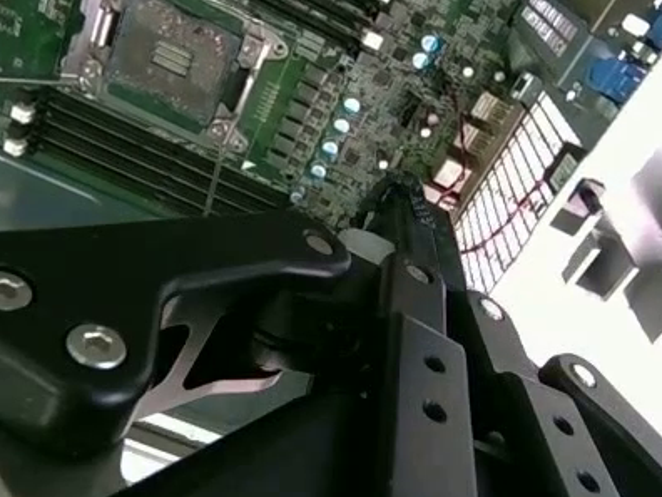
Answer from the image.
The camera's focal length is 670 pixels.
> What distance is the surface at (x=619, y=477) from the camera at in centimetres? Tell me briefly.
Maybe 10.2 centimeters.
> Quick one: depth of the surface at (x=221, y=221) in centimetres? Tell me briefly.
11.1 centimeters, roughly.
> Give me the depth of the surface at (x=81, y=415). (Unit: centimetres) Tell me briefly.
Looks like 7.2 centimeters.
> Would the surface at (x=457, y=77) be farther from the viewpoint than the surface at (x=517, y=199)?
Yes.
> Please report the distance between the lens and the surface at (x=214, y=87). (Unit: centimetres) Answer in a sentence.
It's about 34.8 centimeters away.
